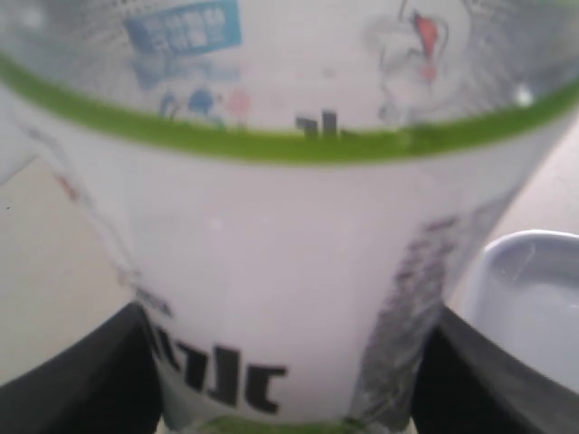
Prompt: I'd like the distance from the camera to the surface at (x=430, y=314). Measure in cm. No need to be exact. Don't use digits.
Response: ten centimetres

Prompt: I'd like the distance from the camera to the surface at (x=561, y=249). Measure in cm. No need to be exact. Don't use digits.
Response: nineteen centimetres

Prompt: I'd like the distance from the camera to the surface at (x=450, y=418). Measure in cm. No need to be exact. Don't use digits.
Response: nine centimetres

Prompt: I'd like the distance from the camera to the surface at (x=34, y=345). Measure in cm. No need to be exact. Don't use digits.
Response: twenty-two centimetres

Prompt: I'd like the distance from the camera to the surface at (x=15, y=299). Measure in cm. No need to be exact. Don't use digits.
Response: twenty-five centimetres

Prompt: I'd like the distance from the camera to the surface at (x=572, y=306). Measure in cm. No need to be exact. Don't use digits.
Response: seventeen centimetres

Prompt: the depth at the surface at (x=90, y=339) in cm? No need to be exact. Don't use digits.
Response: nine centimetres

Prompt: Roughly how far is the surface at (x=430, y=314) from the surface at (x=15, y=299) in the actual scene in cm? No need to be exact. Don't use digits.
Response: twenty-four centimetres

